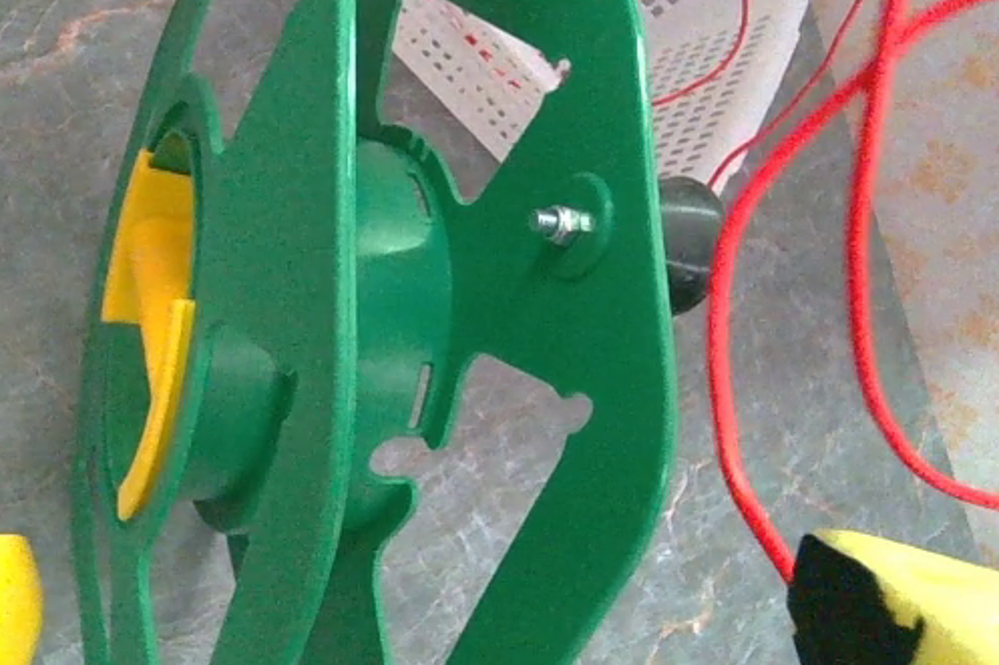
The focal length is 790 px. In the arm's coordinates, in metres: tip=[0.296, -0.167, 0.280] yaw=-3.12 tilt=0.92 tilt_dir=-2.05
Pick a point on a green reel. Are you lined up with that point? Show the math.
Green reel: at (298, 268)
Where the gripper would land, going straight down: (302, 567)
Offset right in the image: about -0.005 m
Offset up in the image: about 0.045 m
Image right, in the arm's axes = (cos(yaw), sin(yaw)) = (cos(-3.12), sin(-3.12)) = (-1.000, -0.022)
Image up, in the arm's axes = (-sin(yaw), cos(yaw)) = (0.022, -1.000)
Move = offset right * image right + offset up * image up = -0.005 * (-1.000, -0.022) + 0.045 * (0.022, -1.000) = (0.006, -0.045) m
Goal = tip + move = (0.296, -0.167) + (0.006, -0.045) = (0.302, -0.212) m
Distance to move = sqrt(0.006^2 + (-0.045)^2) = 0.045 m
Lined up (within 0.02 m)? 0.045 >= 0.02, so no
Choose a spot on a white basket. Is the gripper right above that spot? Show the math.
White basket: at (489, 79)
Where the gripper would land, going straight down: (302, 567)
Offset right in the image: about 0.164 m
Offset up in the image: about 0.225 m
Image right, in the arm's axes = (cos(yaw), sin(yaw)) = (cos(-3.12), sin(-3.12)) = (-1.000, -0.022)
Image up, in the arm's axes = (-sin(yaw), cos(yaw)) = (0.022, -1.000)
Move = offset right * image right + offset up * image up = 0.164 * (-1.000, -0.022) + 0.225 * (0.022, -1.000) = (-0.159, -0.229) m
Goal = tip + move = (0.296, -0.167) + (-0.159, -0.229) = (0.137, -0.396) m
Distance to move = sqrt((-0.159)^2 + (-0.229)^2) = 0.279 m
Lined up (within 0.02 m)? 0.279 >= 0.02, so no
